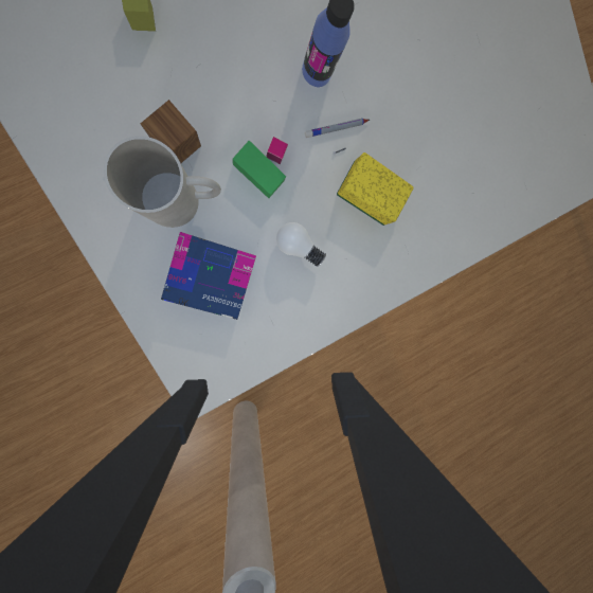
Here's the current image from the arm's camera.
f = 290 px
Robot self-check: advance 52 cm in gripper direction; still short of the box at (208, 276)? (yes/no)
No

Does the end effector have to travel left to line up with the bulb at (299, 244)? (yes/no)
No

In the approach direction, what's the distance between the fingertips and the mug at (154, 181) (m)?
Around 0.350 m forward.

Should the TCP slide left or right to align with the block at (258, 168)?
Easy: left.

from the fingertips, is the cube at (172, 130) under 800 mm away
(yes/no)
Yes

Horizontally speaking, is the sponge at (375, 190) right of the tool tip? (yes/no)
Yes

